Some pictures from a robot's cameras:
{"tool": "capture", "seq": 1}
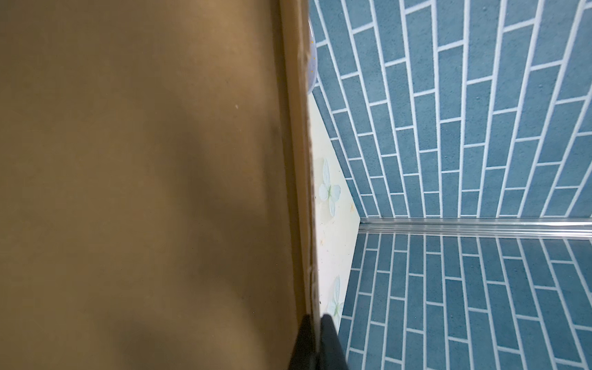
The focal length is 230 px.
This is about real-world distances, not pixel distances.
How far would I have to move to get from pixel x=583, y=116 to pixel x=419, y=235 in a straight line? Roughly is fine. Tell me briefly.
41 cm or so.
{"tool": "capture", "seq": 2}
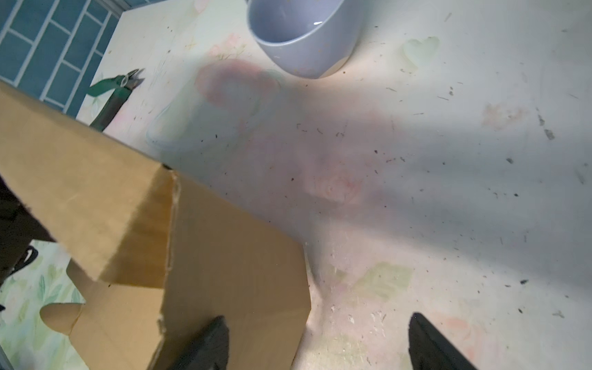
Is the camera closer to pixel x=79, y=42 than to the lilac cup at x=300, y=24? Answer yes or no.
no
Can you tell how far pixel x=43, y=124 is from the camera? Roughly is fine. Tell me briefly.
13 cm from the camera.
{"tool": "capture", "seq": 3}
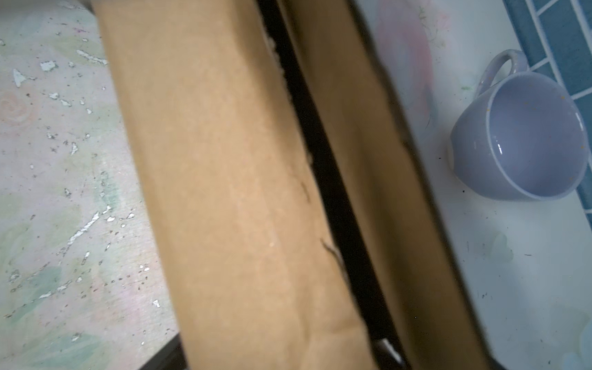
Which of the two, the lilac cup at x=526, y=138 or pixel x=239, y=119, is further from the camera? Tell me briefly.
Probably the lilac cup at x=526, y=138.
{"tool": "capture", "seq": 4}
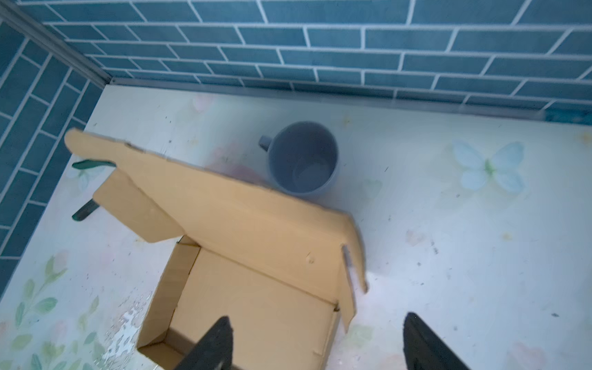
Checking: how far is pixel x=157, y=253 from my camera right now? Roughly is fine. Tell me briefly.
Depth: 48 cm.
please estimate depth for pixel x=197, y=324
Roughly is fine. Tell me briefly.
41 cm, roughly.
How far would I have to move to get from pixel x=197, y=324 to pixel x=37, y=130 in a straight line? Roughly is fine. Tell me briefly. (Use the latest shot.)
61 cm
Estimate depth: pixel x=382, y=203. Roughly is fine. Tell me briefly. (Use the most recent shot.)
That's 40 cm.
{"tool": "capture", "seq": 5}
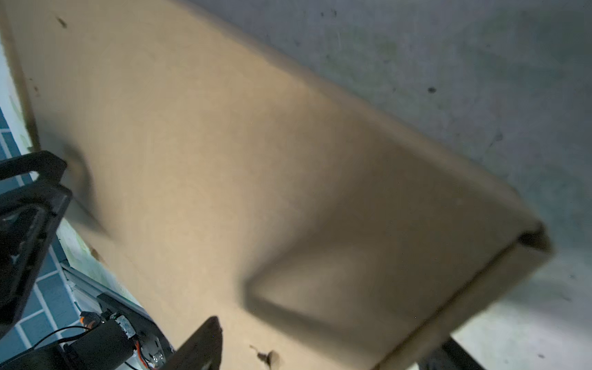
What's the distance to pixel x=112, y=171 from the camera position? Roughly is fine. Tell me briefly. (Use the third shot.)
23 cm.
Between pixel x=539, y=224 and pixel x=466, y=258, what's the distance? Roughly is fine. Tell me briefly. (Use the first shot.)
They're about 17 cm apart.
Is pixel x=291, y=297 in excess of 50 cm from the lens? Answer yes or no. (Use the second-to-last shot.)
no
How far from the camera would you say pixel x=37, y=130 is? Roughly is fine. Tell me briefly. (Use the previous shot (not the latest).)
Maybe 62 cm.
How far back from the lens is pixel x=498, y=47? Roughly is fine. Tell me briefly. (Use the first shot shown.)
It's about 33 cm away.
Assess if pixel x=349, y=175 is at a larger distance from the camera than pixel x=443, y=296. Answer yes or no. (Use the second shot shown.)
yes
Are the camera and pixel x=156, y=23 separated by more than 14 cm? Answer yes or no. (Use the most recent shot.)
no
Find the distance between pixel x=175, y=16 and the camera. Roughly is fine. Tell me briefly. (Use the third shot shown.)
Pixel x=175, y=16 sits about 7 cm away.
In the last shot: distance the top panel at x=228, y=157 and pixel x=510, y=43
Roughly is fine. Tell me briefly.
Straight line: 10 cm.
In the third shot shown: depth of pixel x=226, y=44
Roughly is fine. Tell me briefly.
7 cm, roughly.
